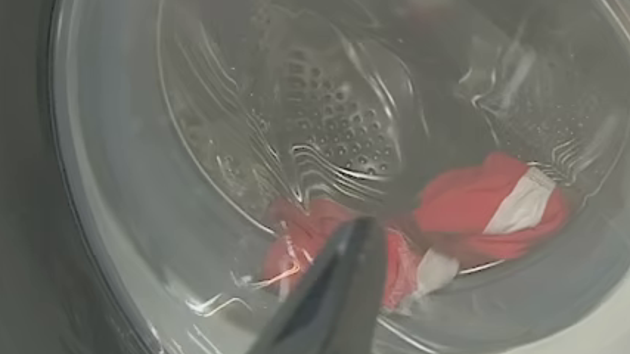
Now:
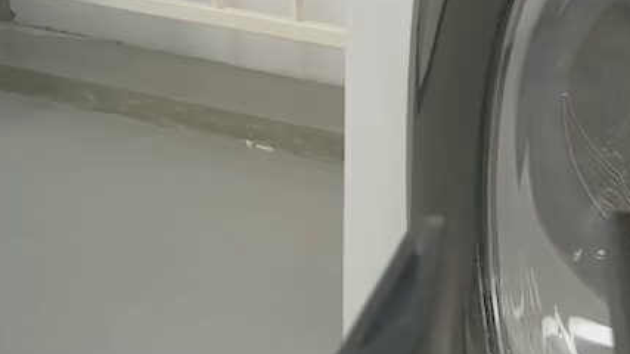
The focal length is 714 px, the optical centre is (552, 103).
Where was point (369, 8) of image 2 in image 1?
out of view
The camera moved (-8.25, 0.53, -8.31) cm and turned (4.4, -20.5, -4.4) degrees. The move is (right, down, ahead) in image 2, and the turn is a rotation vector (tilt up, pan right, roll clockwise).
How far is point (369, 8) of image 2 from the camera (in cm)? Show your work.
Same point in image 1: out of view, so can't triangulate
Estimated depth ≈ 47.5 cm
